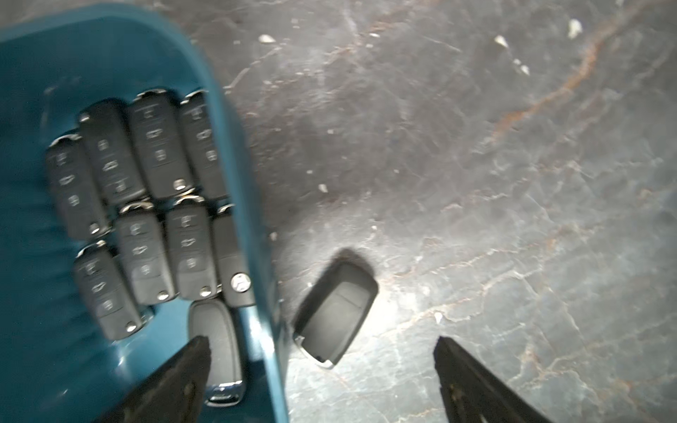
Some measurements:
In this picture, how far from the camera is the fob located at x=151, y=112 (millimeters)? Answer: The camera is separated from the fob located at x=151, y=112 by 156 mm.
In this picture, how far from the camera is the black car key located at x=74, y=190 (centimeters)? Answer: The range from the camera to the black car key located at x=74, y=190 is 16.2 cm.
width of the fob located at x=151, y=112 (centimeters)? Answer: The breadth of the fob located at x=151, y=112 is about 3.1 cm.
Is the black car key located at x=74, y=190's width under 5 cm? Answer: Yes.
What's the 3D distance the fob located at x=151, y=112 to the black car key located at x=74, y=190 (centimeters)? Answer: Going straight from the fob located at x=151, y=112 to the black car key located at x=74, y=190 covers 7.5 cm.
